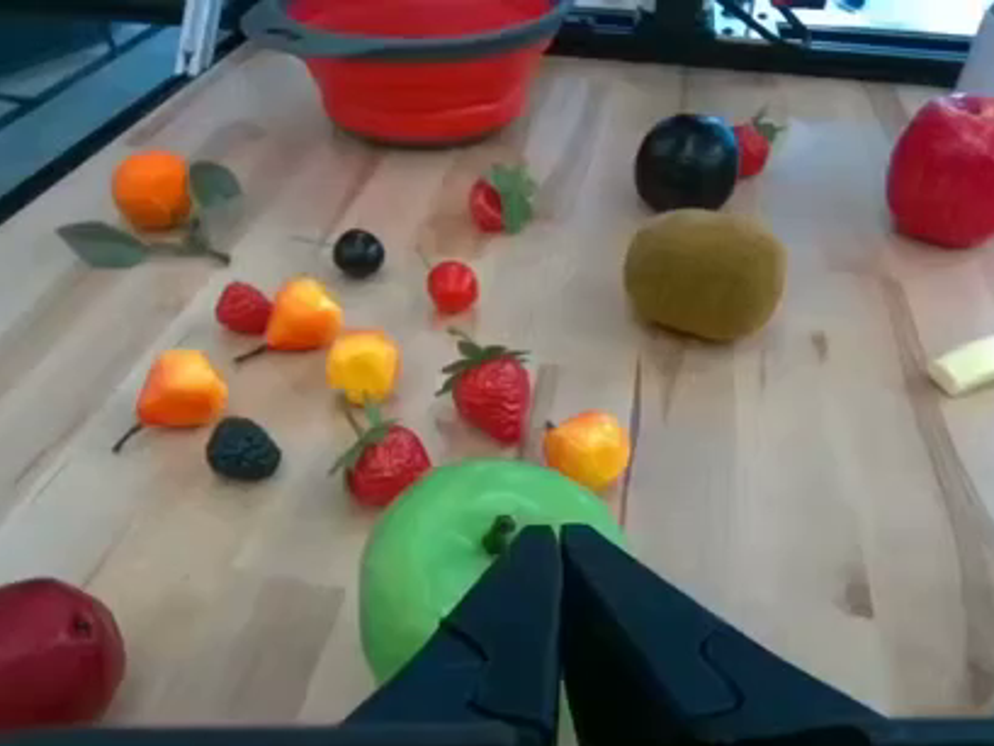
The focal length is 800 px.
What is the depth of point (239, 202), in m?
0.465
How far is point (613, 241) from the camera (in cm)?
43.8
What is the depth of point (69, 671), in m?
0.208
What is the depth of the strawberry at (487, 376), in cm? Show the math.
True size ≈ 3.3 cm
Edge pixels: (476, 427), (494, 346)
Size in pixels = sqrt((494 - 476)^2 + (427 - 346)^2) = 83 px
Distance = focal length * true size / size in pixels = 800 * 3.3 / 83 = 31.8 cm
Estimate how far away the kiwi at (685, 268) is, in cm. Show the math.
True size ≈ 7.0 cm
Edge pixels: (628, 254), (782, 292)
Size in pixels = sqrt((782 - 628)^2 + (292 - 254)^2) = 159 px
Distance = focal length * true size / size in pixels = 800 * 7.0 / 159 = 35.2 cm
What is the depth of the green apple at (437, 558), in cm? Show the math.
True size ≈ 6.4 cm
Edge pixels: (360, 603), (571, 481)
Size in pixels = sqrt((571 - 360)^2 + (603 - 481)^2) = 244 px
Distance = focal length * true size / size in pixels = 800 * 6.4 / 244 = 21.0 cm
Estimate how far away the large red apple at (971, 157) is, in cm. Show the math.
True size ≈ 7.8 cm
Edge pixels: (967, 247), (975, 97)
Size in pixels = sqrt((975 - 967)^2 + (247 - 97)^2) = 150 px
Distance = focal length * true size / size in pixels = 800 * 7.8 / 150 = 41.6 cm
